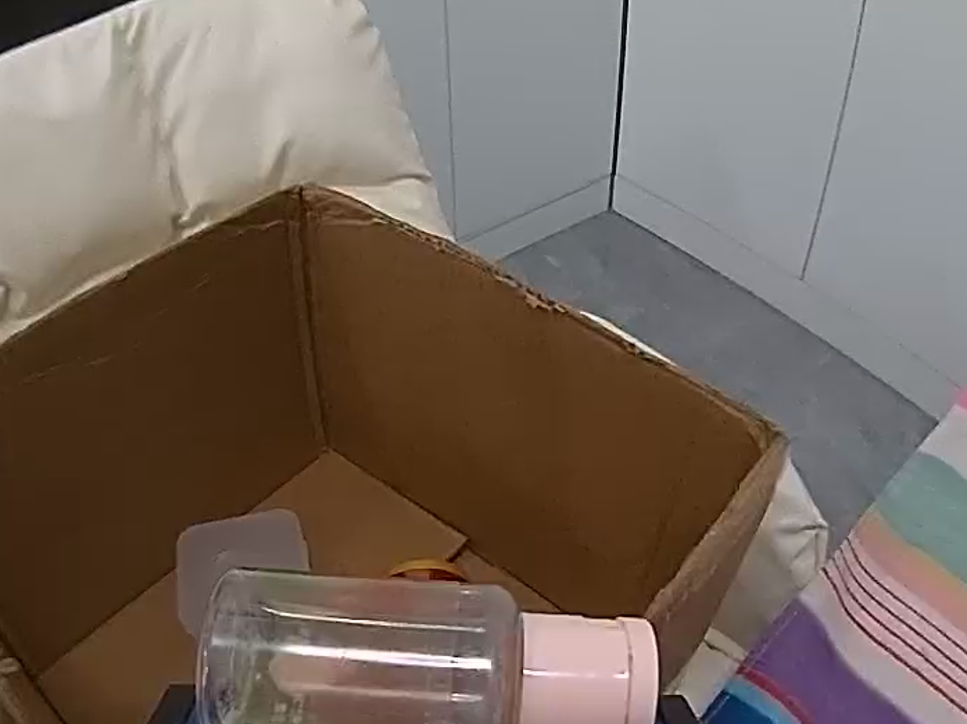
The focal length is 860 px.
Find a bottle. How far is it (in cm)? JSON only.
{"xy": [340, 674], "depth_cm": 11.1}
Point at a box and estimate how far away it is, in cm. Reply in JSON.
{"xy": [325, 361], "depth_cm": 52.6}
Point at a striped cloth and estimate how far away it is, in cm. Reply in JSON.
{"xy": [964, 705], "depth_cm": 40.1}
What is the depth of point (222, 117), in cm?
52.1
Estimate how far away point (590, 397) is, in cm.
38.1
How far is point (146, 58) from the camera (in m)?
0.496
